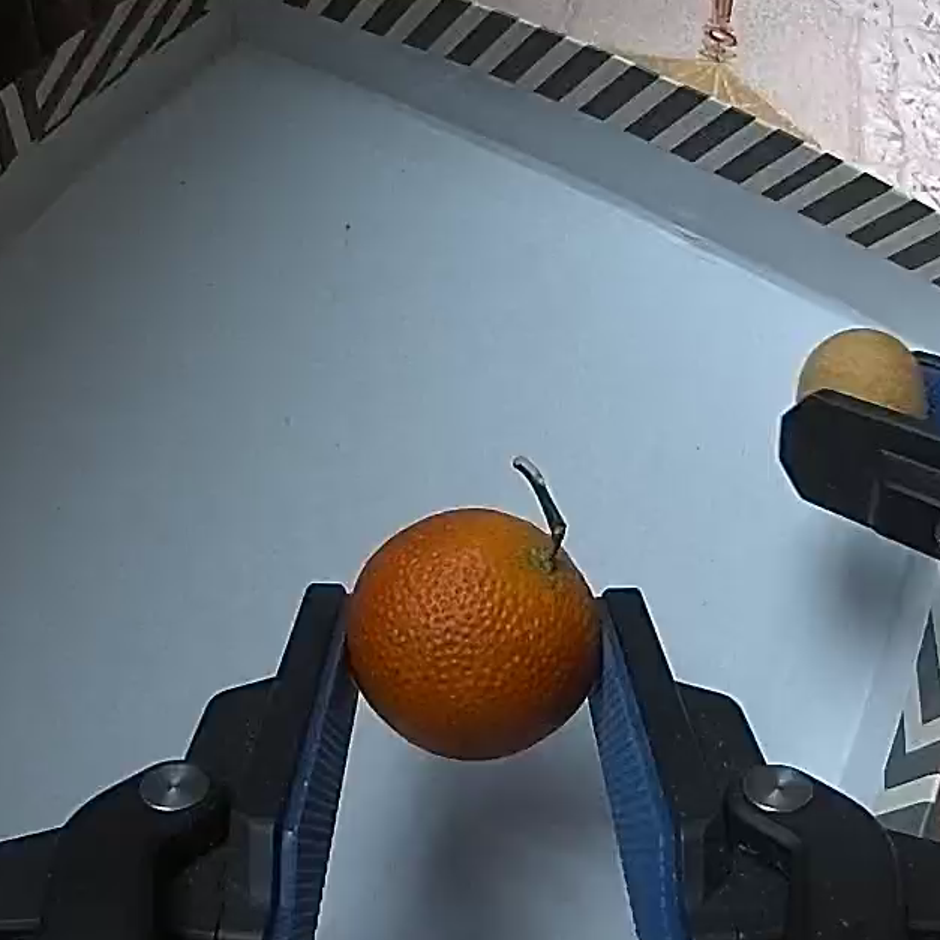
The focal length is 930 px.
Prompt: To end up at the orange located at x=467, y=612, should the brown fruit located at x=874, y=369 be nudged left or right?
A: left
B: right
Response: A

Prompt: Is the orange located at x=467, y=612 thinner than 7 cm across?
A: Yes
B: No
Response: A

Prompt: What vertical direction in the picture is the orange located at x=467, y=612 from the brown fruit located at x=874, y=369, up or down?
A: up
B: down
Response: B

